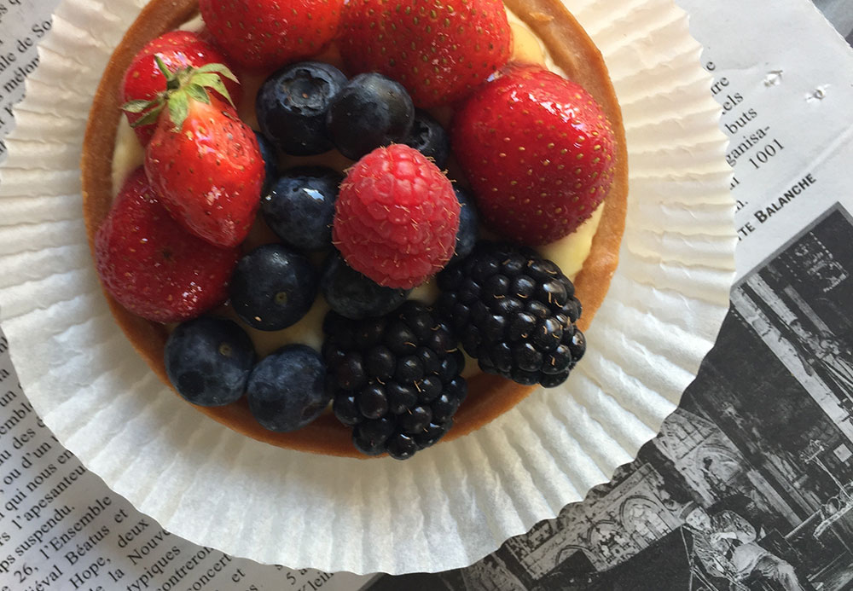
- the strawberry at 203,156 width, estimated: 1.8 cm.
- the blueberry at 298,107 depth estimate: 13.4 cm.
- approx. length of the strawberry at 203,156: 3.1 cm.
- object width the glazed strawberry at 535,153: 2.6 cm.
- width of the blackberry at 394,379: 2.3 cm.
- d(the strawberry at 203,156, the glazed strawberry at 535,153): 5.5 cm.
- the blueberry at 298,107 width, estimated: 1.6 cm.
